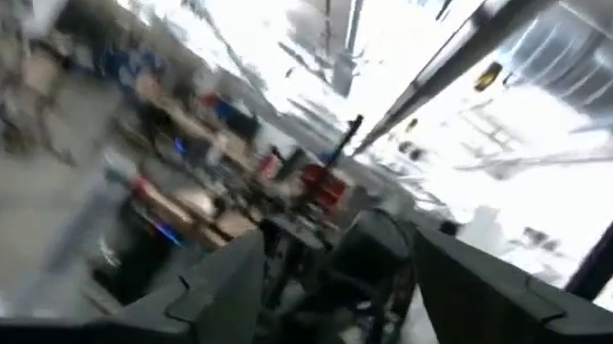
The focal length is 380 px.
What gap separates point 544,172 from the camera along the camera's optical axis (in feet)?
11.218

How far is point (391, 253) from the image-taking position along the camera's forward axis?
0.991ft

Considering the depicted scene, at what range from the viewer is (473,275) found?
7.5 centimetres

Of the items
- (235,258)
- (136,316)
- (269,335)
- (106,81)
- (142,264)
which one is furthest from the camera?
(106,81)

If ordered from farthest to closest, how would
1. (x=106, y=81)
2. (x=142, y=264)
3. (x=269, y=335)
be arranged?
(x=106, y=81)
(x=142, y=264)
(x=269, y=335)

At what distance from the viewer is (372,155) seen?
13.754 feet

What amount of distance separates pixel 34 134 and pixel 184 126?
154.6cm

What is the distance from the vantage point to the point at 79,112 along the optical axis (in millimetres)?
4102

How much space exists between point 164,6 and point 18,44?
1454mm

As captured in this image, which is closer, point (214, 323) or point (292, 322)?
point (214, 323)

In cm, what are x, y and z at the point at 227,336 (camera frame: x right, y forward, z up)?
(-1.5, 7.2, -3.2)

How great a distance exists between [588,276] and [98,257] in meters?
2.707

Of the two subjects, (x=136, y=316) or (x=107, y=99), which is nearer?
(x=136, y=316)

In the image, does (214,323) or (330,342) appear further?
(330,342)

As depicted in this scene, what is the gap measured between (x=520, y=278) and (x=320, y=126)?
440.3cm

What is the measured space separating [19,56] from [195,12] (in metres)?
1.777

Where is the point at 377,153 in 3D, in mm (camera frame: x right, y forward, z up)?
(775, 4193, 204)

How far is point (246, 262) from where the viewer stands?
84 millimetres

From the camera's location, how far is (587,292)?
1.992 ft

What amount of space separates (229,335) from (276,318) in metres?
0.190

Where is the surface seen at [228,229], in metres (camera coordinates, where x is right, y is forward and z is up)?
(-0.471, 2.276, -0.347)

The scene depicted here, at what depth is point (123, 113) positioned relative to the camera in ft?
13.803

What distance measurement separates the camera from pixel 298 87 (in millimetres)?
4377
